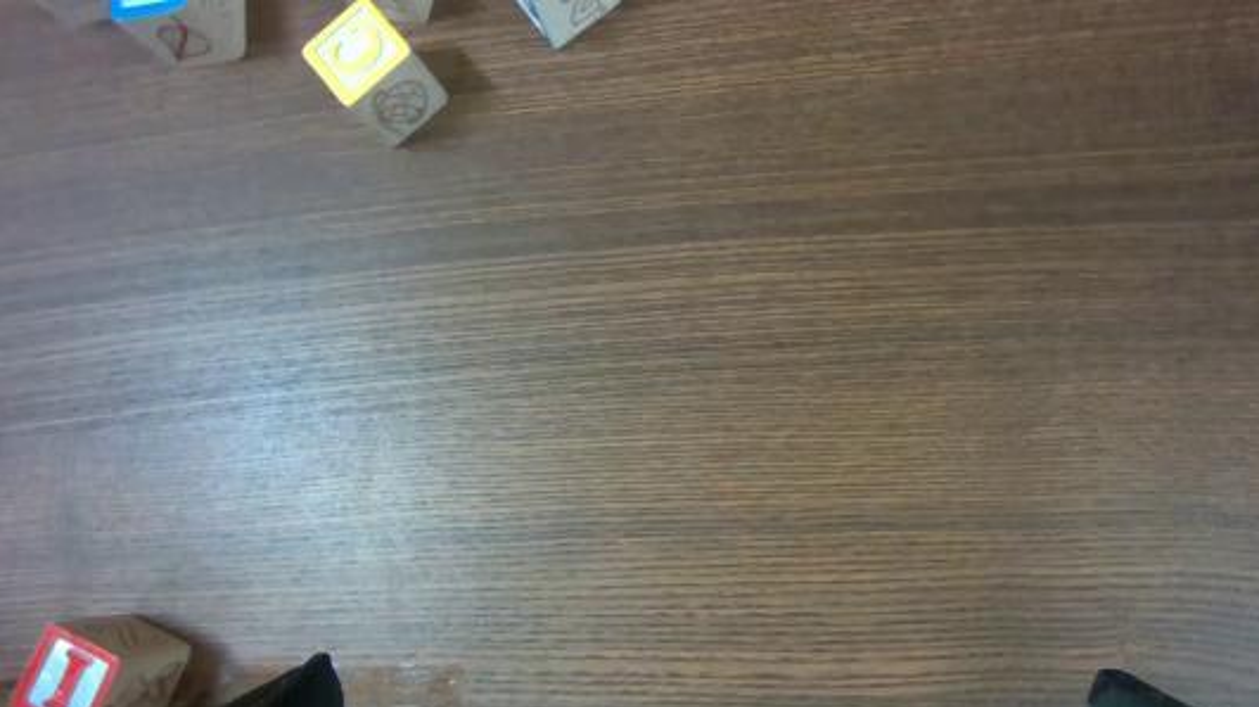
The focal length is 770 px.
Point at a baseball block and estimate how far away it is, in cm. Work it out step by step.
Position in the image: (363, 58)
Endpoints: (342, 103), (409, 46)
Apparent span = sqrt((409 - 342)^2 + (103 - 46)^2) = 88 px
Physical span ≈ 3.0 cm
Distance from the camera = focal length * physical span / apparent span = 770 * 3.0 / 88 = 26.2 cm
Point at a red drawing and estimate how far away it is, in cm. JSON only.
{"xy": [72, 667], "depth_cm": 24.1}
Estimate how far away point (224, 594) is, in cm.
27.1
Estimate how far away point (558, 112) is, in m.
0.28
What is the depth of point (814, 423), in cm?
25.5
